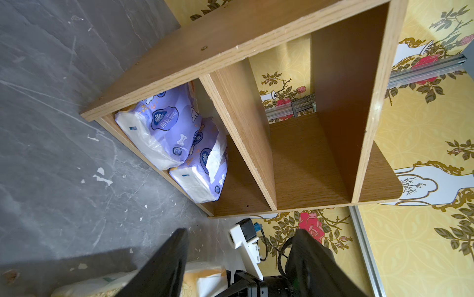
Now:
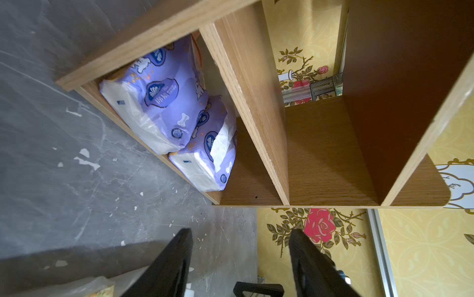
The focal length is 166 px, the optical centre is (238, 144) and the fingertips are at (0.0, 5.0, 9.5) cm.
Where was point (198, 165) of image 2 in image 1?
[195, 178]
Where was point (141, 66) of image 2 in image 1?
[148, 98]
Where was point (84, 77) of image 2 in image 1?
[106, 110]
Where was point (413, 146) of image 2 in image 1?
[360, 151]
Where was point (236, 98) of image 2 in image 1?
[226, 120]
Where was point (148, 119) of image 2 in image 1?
[155, 140]
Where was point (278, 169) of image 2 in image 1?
[264, 177]
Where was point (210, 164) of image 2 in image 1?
[206, 176]
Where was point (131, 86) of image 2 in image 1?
[142, 115]
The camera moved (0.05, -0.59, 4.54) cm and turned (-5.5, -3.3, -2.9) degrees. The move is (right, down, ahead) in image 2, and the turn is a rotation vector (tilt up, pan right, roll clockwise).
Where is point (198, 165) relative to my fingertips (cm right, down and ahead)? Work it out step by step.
In image 1: (195, 178)
Lens distortion: small
Without the rotation = (195, 178) rotated by (5.5, 3.3, 2.9) degrees = (204, 159)
Disparity in x = 204 - 198 = 6 px, too small to triangulate
Depth by eye ~ 24.2 cm
Right of the camera ~ -5.8 cm
Down from the camera ~ 2.9 cm
From the fingertips = (right, down, depth) - fingertips = (-5.8, 2.9, 24.2) - (0.0, 5.0, 9.5) = (-5.8, -2.1, 14.7) cm
Would closing now pinch that exact spot? no
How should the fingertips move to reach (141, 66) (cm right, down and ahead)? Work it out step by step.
In image 1: (148, 98)
Lens distortion: small
Without the rotation = (148, 98) rotated by (5.5, 3.3, 2.9) degrees = (160, 78)
Disparity in x = 160 - 141 = 19 px
Pixels from centre = 160 - 238 = -78 px
Depth = (focal length * move right - pixels from centre * move ahead) / disparity = (166 * 0.05 - (-78) * 4.54) / 19 = (8.3 - (-354.12)) / 19 = 362.42 / 19 = 19.1 cm
Right of the camera ~ -11.2 cm
Down from the camera ~ -8.4 cm
From the fingertips = (right, down, depth) - fingertips = (-11.2, -8.4, 19.1) - (0.0, 5.0, 9.5) = (-11.2, -13.4, 9.6) cm
Would closing now pinch that exact spot? no
